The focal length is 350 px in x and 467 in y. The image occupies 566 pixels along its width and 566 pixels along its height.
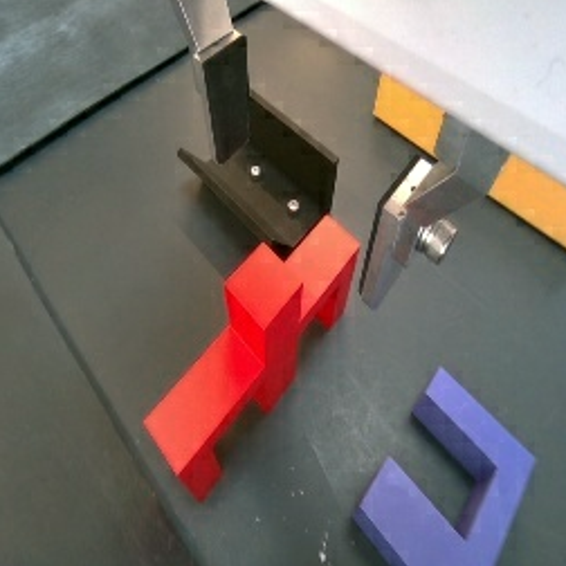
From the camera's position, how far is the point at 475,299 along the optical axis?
303 mm

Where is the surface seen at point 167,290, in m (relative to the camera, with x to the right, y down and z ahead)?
(-0.100, 0.005, 0.300)

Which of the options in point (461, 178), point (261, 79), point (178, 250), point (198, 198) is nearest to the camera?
point (461, 178)

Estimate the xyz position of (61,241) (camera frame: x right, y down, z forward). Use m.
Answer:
(-0.206, -0.029, 0.320)

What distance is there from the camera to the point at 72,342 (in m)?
0.278

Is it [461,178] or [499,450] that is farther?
[499,450]

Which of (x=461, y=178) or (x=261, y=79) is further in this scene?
(x=261, y=79)

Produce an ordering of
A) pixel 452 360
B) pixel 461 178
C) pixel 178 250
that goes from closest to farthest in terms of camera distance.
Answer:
pixel 461 178 → pixel 452 360 → pixel 178 250

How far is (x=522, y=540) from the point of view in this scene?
0.227 meters

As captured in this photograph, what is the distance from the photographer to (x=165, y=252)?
1.040 feet

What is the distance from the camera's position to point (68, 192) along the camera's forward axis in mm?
346

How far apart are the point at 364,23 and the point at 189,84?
410mm

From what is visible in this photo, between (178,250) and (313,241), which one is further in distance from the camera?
(178,250)

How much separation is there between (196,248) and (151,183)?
8.3 centimetres

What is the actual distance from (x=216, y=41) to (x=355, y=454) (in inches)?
8.28

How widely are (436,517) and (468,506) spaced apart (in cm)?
3.8

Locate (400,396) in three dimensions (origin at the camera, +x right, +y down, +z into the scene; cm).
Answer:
(8.9, 6.4, 26.5)

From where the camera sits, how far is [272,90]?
0.422 m

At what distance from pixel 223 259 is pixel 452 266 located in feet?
0.678

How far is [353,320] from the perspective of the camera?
0.291 metres

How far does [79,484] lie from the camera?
203 millimetres

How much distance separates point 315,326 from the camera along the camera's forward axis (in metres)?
0.288
